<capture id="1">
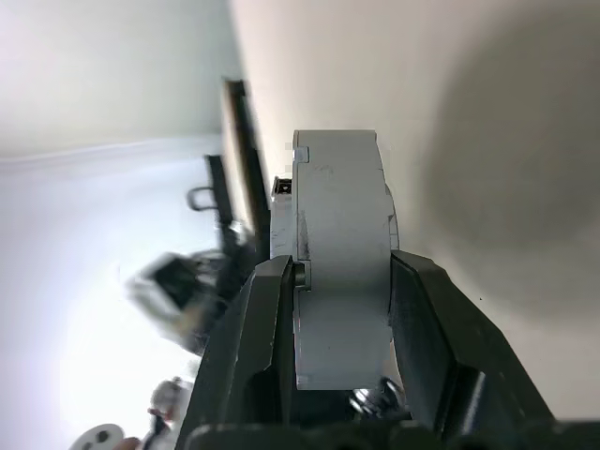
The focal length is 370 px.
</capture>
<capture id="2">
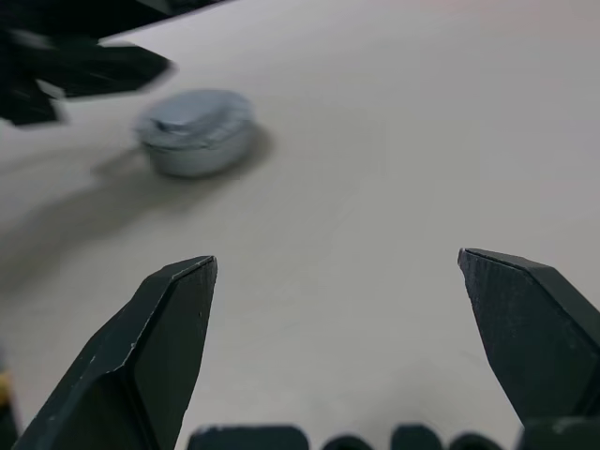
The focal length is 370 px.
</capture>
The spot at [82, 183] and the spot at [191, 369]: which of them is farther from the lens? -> The spot at [82, 183], by depth.
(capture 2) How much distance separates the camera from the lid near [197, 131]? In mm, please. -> Its depth is about 268 mm.
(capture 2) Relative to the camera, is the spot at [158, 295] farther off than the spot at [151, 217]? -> no
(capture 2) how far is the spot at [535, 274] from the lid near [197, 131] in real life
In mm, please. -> ~243 mm
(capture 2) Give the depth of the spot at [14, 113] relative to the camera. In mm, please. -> About 230 mm.
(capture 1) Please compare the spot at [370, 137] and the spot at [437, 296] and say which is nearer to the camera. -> The spot at [437, 296] sits closer.
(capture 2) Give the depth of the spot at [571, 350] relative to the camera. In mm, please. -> The spot at [571, 350] sits about 63 mm away.
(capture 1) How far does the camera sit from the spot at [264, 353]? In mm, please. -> Roughly 61 mm from the viewpoint.
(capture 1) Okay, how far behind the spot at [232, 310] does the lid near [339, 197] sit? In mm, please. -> It's 27 mm farther away.
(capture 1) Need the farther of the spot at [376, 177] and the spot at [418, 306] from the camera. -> Farther: the spot at [376, 177]
